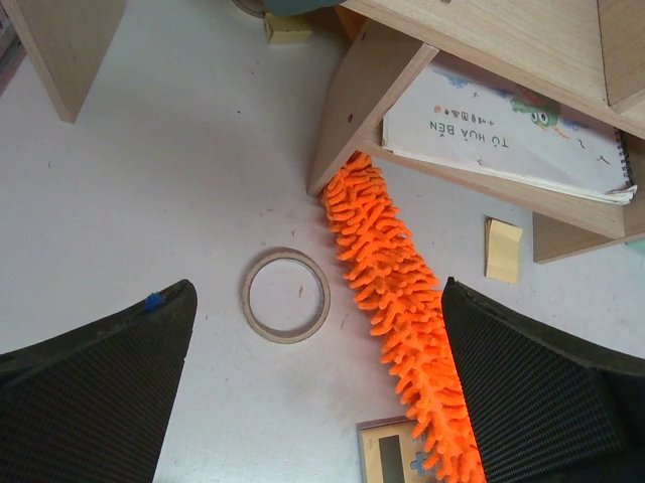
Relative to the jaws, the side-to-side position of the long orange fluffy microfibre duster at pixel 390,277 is 6.8 cm to the right.
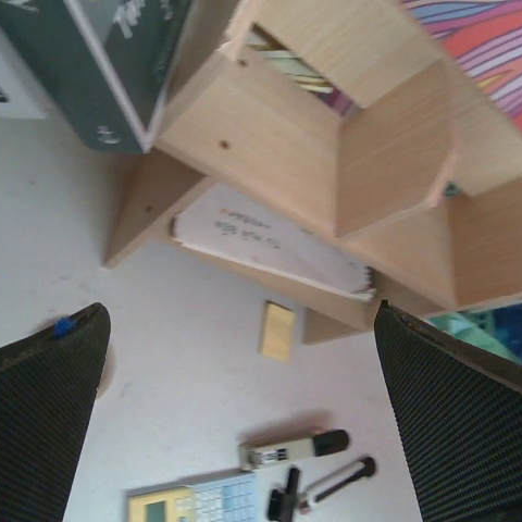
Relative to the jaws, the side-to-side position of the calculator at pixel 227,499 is 1.9 cm to the left.
